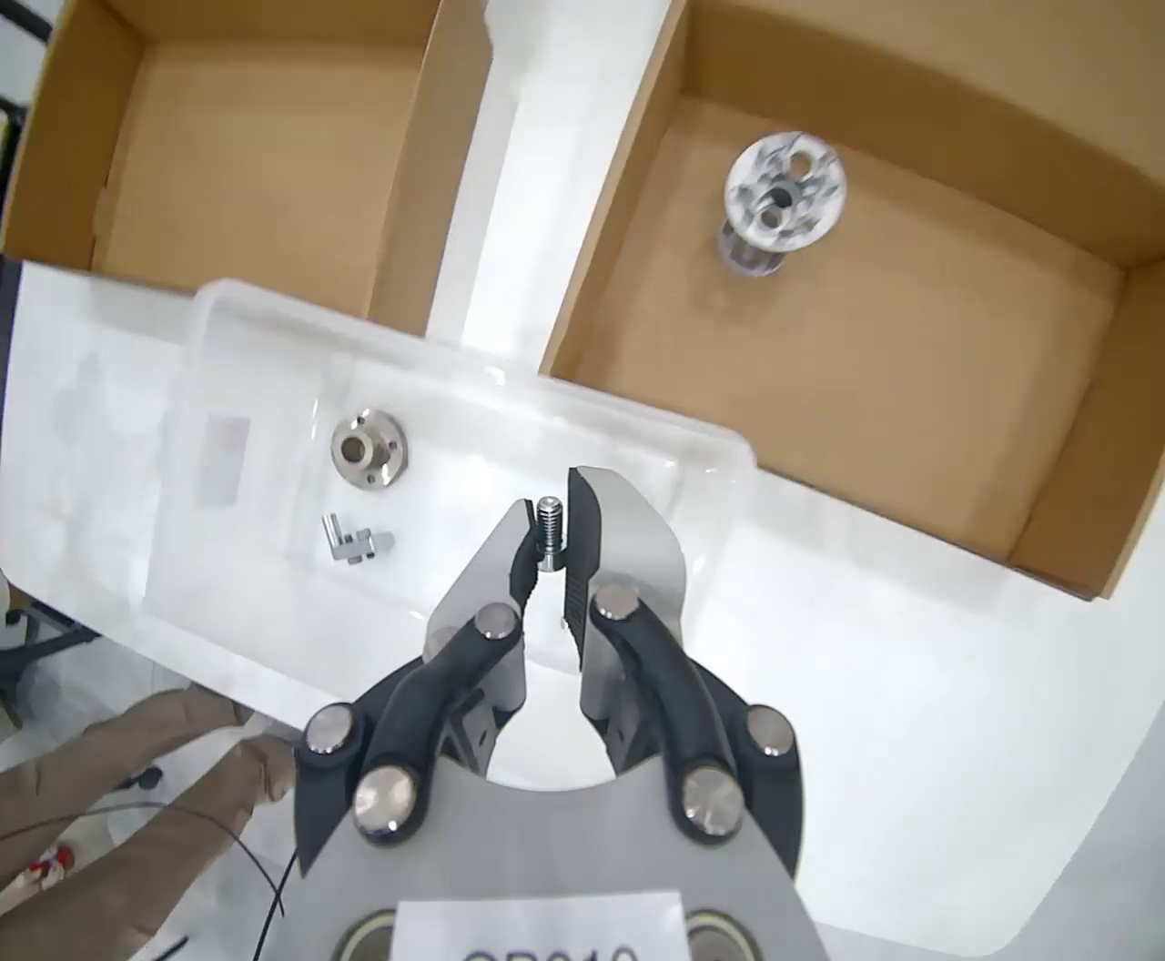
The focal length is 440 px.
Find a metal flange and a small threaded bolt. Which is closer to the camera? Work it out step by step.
Metal flange: pixel (369, 449), depth ≈ 29.3 cm
Small threaded bolt: pixel (551, 525), depth ≈ 11.7 cm
Comparison: 11.7 < 29.3
Closer: small threaded bolt
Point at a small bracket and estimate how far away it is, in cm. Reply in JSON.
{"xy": [355, 543], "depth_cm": 31.6}
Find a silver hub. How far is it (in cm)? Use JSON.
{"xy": [785, 197], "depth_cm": 21.7}
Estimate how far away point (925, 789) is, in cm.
29.2
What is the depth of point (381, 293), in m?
0.246
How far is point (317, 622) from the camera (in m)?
0.303
